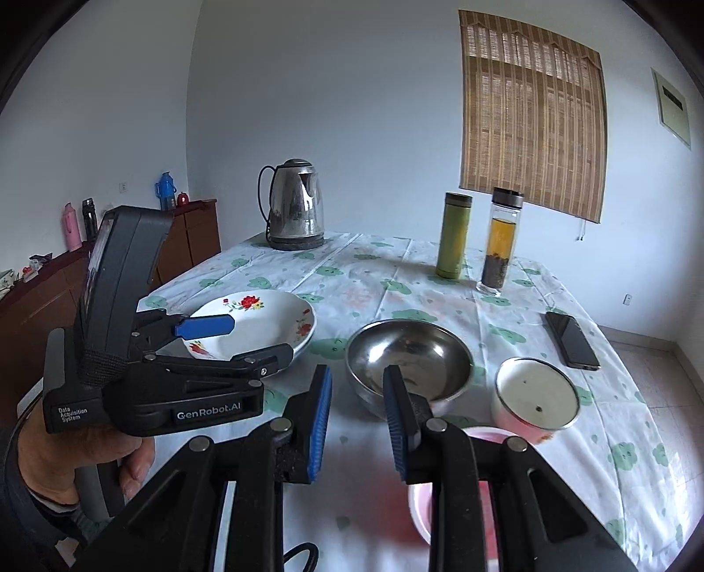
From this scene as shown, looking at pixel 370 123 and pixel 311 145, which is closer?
pixel 370 123

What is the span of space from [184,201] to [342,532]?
2.699m

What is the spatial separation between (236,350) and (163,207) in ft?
8.384

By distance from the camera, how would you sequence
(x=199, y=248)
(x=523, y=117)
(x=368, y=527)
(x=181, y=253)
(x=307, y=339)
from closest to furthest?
(x=368, y=527), (x=307, y=339), (x=523, y=117), (x=181, y=253), (x=199, y=248)

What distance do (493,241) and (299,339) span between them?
41.7 cm

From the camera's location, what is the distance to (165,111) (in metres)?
1.625

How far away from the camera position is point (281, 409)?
26.1 centimetres

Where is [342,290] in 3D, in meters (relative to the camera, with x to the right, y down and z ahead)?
(-0.023, -0.023, 0.504)

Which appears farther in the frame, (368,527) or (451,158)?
(451,158)

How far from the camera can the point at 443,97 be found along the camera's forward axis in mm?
1356

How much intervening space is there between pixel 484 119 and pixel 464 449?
203.8 cm

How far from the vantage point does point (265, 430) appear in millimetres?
73

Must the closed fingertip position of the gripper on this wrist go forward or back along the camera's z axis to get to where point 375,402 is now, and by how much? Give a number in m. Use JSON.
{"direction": "forward", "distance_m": 0.092}

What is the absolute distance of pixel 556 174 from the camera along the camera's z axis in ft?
4.425

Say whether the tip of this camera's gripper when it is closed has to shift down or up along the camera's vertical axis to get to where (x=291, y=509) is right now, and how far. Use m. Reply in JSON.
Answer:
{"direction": "down", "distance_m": 0.130}

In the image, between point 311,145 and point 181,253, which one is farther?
point 181,253

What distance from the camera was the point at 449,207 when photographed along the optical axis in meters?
0.520

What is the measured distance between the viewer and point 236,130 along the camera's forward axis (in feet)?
6.087

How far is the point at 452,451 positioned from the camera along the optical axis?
0.061m

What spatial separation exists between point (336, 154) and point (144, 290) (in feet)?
6.542

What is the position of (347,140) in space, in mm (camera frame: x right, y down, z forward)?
(-51, -1167, 1694)

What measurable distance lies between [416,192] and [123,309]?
1.907m

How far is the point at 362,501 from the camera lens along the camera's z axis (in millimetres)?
177

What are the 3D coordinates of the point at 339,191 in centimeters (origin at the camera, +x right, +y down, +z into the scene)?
(-11.2, -83.3, 189.6)

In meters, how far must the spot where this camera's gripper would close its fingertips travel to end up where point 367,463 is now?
0.134

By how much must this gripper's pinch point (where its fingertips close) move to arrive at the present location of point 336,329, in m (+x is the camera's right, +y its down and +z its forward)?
(-0.028, 0.003, 0.262)

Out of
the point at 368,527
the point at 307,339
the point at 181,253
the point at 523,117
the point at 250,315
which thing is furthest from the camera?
the point at 181,253
